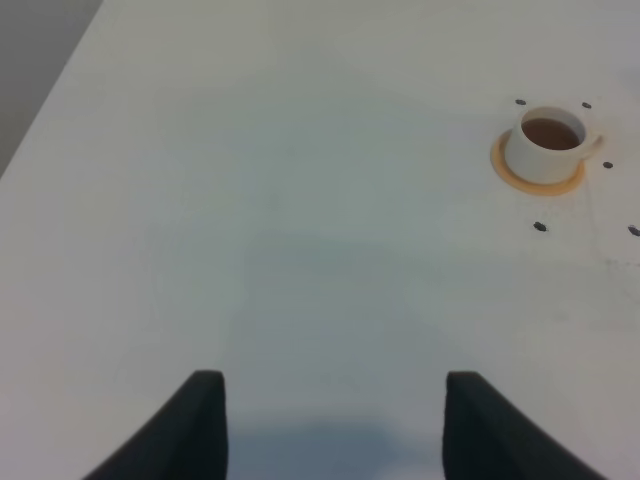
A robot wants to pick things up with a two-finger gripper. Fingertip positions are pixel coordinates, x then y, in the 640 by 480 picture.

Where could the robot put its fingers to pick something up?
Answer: [[493, 139], [598, 171]]

